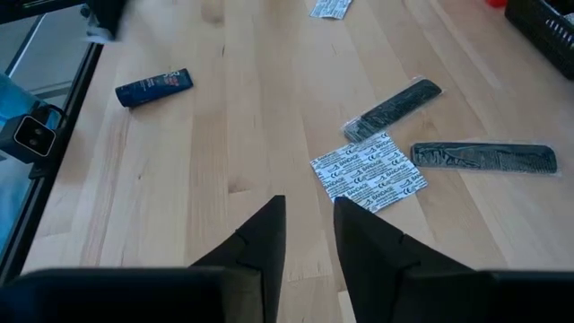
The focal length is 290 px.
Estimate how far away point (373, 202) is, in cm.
28.3
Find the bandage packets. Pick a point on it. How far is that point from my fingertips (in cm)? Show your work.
Where the fingertips would meet: at (313, 209), depth ≈ 10.9 cm
Bandage packets: at (368, 172), depth ≈ 30.1 cm
Forward = object depth − fingertip depth = 30.1 − 10.9 = 19.2 cm
Right of the fingertips ≈ 7.5 cm
Down from the fingertips ≈ -0.5 cm
Straight-line distance = √(forward² + right² + down²) = √(19.2² + 7.5² + (-0.5)²) = 20.6 cm
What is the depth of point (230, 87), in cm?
40.8
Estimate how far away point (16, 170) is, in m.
0.386
